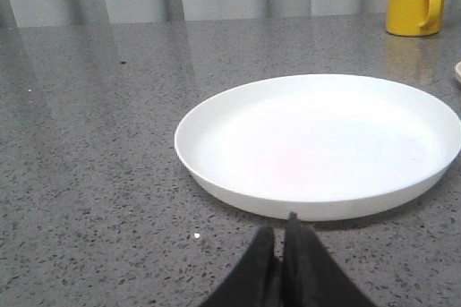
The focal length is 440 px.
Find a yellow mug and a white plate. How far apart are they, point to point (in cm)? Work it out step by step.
Yellow mug: pixel (418, 0), depth ≈ 51.9 cm
White plate: pixel (320, 141), depth ≈ 30.7 cm
Offset across the image ≈ 21.8 cm
Depth offset = 51.9 - 30.7 = 21.2 cm
Distance = sqrt(offset across the image^2 + depth offset^2) = sqrt(21.8^2 + 21.2^2) = 30.4 cm
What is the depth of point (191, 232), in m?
0.229
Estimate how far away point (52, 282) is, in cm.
20.2
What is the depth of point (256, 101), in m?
0.361
